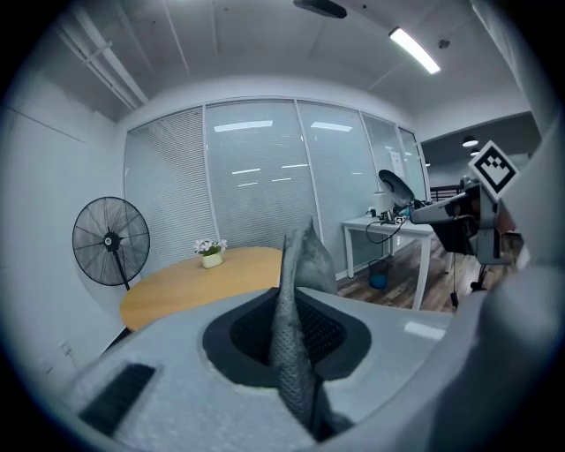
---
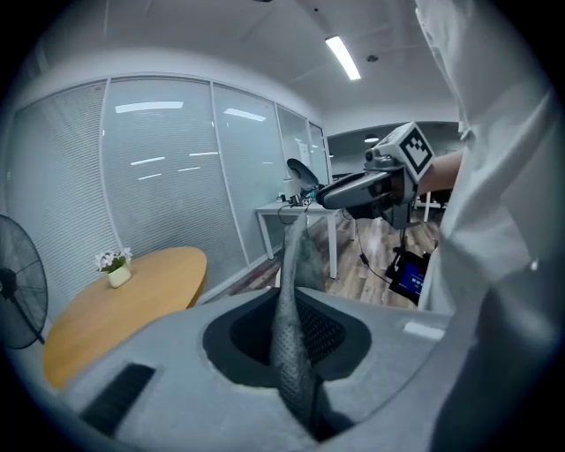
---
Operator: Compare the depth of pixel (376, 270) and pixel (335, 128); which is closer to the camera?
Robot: Pixel (376, 270)
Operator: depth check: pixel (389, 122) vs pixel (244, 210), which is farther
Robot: Pixel (389, 122)
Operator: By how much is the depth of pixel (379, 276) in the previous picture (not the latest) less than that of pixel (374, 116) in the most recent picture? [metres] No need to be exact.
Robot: 1.3 m
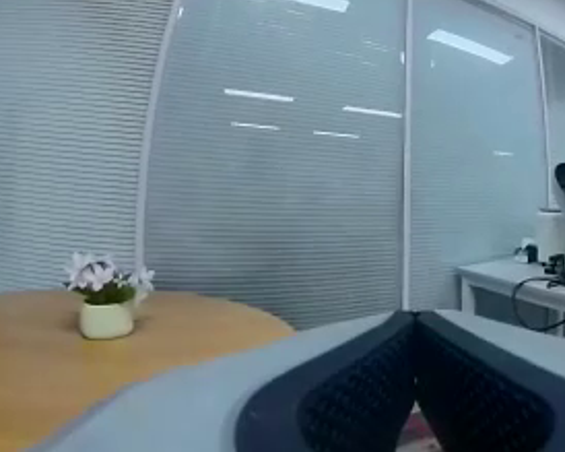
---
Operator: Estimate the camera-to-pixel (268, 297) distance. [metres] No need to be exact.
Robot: About 1.3 m
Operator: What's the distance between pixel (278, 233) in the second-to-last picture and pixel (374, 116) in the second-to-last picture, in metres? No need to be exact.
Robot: About 3.9 m
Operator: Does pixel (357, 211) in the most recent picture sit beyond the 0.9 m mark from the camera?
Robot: Yes
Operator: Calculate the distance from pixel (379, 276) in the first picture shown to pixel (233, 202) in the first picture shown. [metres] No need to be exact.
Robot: About 1.8 m
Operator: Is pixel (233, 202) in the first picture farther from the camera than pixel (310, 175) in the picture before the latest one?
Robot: No
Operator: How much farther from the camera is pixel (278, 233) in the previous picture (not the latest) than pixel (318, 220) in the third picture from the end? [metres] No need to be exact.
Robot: 0.6 m
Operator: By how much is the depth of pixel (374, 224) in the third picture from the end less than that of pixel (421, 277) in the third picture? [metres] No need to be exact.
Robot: 0.3 m
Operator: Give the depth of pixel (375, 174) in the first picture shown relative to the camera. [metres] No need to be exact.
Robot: About 1.7 m
